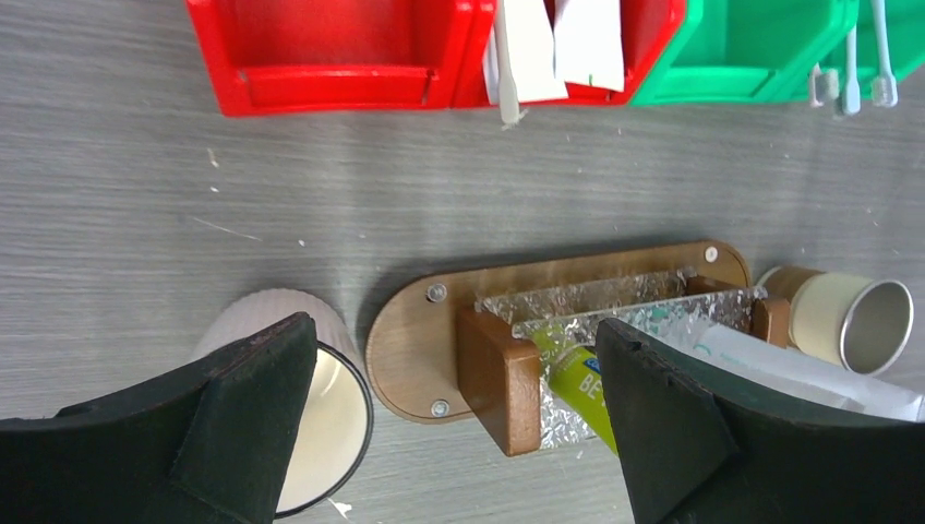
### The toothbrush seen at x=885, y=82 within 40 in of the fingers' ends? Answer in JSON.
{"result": true}

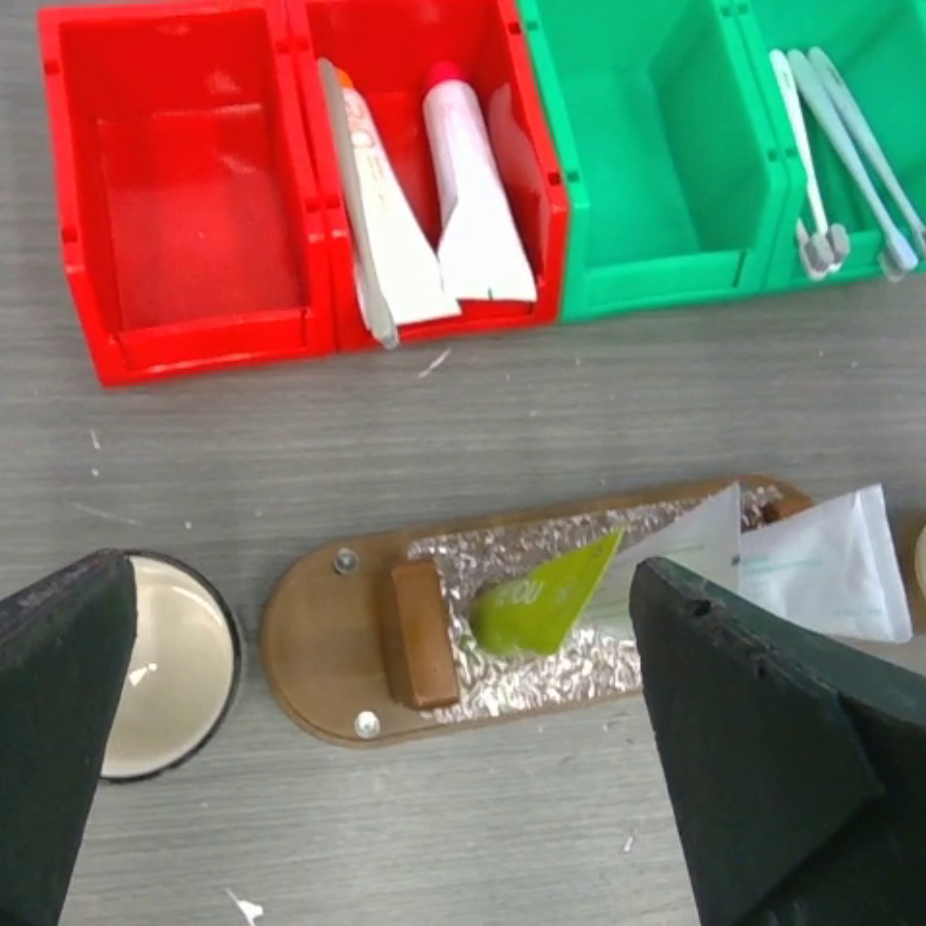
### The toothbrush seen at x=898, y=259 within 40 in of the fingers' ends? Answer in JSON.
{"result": true}

